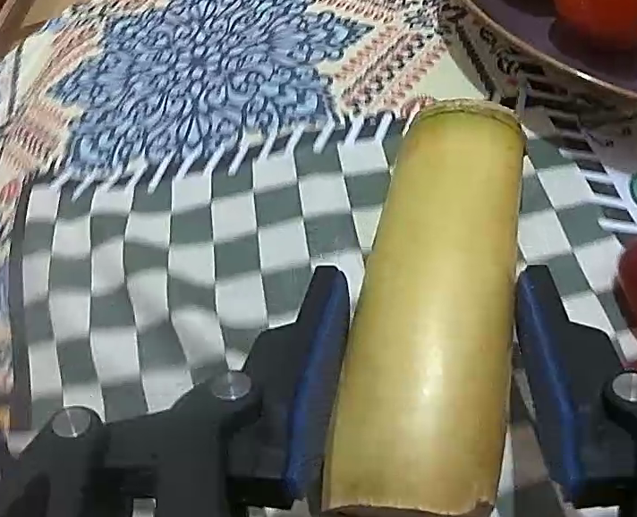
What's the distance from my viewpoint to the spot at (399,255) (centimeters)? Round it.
around 12 centimeters
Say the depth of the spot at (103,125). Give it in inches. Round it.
around 8 inches
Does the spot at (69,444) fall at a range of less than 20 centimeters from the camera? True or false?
true
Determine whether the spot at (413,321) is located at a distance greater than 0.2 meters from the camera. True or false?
false
